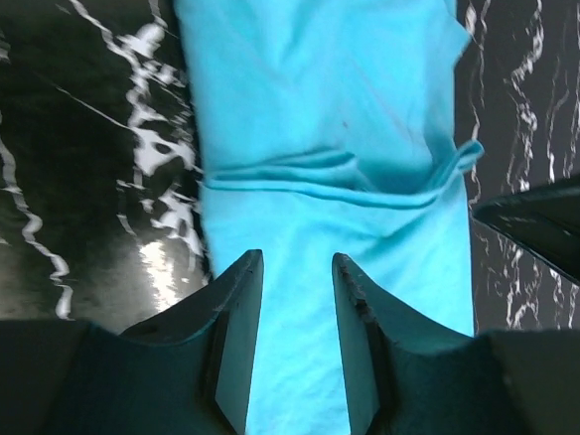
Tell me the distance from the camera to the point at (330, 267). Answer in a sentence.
From the viewpoint of this photo, the point at (330, 267) is 9.8 inches away.
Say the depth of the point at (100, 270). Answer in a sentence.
The photo places the point at (100, 270) at a depth of 7.5 inches.
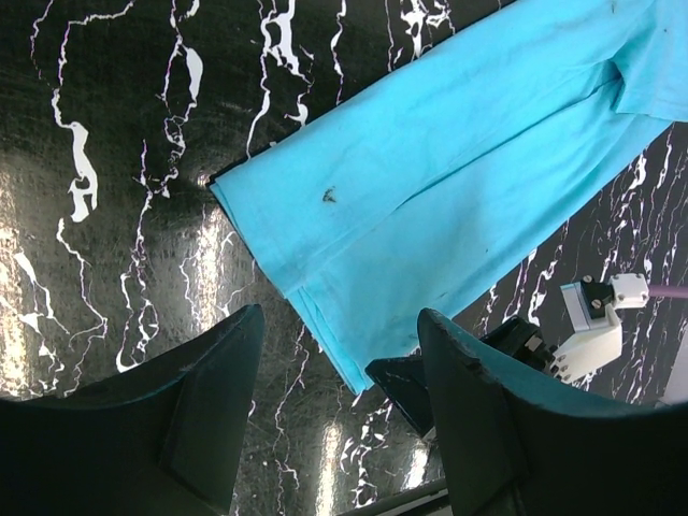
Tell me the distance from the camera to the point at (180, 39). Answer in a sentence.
From the viewpoint of this photo, the point at (180, 39) is 9.0 inches away.
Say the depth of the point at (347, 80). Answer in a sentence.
The photo places the point at (347, 80) at a depth of 11.1 inches.
